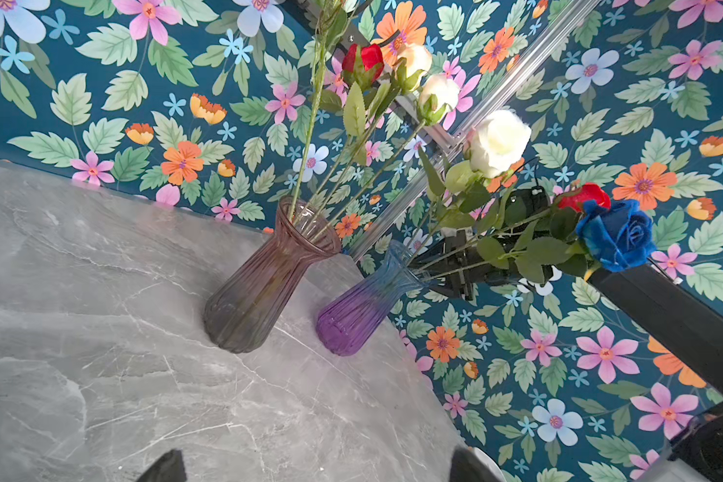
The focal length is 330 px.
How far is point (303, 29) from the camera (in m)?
0.521
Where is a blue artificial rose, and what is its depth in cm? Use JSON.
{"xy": [614, 229], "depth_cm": 32.6}
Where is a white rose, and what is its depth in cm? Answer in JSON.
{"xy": [442, 87], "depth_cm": 44.1}
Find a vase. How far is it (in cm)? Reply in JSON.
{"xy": [243, 309], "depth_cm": 45.0}
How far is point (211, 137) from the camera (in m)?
0.576
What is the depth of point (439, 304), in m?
0.925
